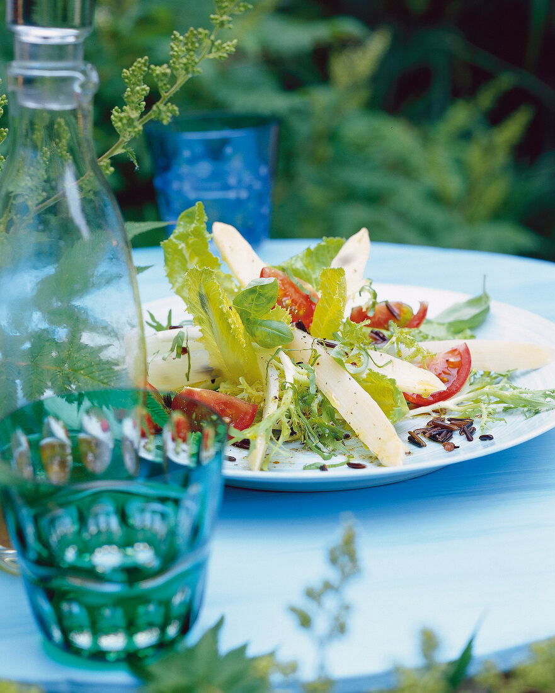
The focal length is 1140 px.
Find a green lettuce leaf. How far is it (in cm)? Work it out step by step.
Location: (219, 326)
Edges: (191, 269), (249, 382)
Span in the image = √((249 − 191)² + (382 − 269)²) = 127 px
True span ≈ 7.5 cm
Depth = focal length × true span ÷ span in the image = 1140 × 7.5 ÷ 127 = 67.3 cm
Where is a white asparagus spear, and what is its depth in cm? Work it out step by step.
Location: (351, 401)
Edges: (293, 331), (402, 463)
Span in the image = √((402 − 293)² + (463 − 331)²) = 171 px
True span ≈ 9.7 cm
Depth = focal length × true span ÷ span in the image = 1140 × 9.7 ÷ 171 = 64.7 cm
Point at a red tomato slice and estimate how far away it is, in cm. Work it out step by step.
Location: (217, 406)
Edges: (176, 394), (254, 415)
Span in the image = √((254 − 176)² + (415 − 394)²) = 81 px
True span ≈ 4.7 cm
Depth = focal length × true span ÷ span in the image = 1140 × 4.7 ÷ 81 = 66.1 cm
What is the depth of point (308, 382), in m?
0.67
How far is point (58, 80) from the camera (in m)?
0.51
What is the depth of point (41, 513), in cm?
48.7
